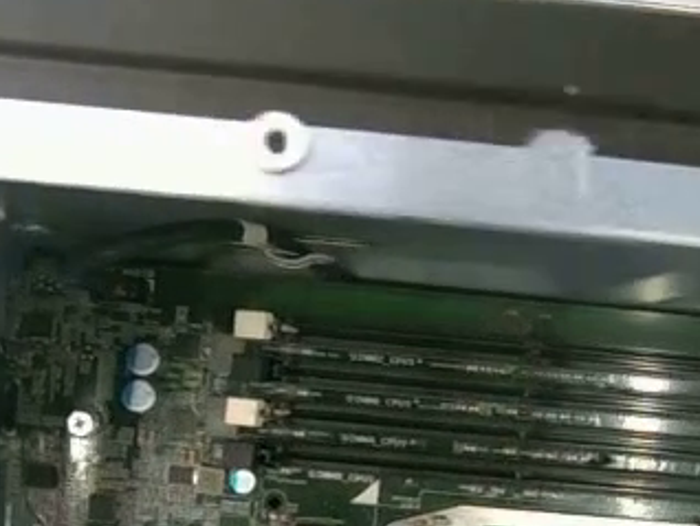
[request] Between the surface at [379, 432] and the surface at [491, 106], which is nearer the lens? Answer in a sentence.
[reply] Looking at the surface at [491, 106] and the surface at [379, 432], the camera sits closer to the surface at [491, 106].
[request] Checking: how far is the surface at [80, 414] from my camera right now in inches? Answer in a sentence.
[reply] The picture puts the surface at [80, 414] at a depth of 8.4 inches.
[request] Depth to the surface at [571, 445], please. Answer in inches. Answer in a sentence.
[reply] The camera sees the surface at [571, 445] at a depth of 8.7 inches.
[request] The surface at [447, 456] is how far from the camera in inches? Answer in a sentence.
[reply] The picture puts the surface at [447, 456] at a depth of 8.6 inches.
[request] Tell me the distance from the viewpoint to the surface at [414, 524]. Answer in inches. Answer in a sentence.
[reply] From the viewpoint of this photo, the surface at [414, 524] is 8.5 inches away.
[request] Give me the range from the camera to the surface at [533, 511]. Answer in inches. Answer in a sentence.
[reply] The depth at the surface at [533, 511] is 8.6 inches.
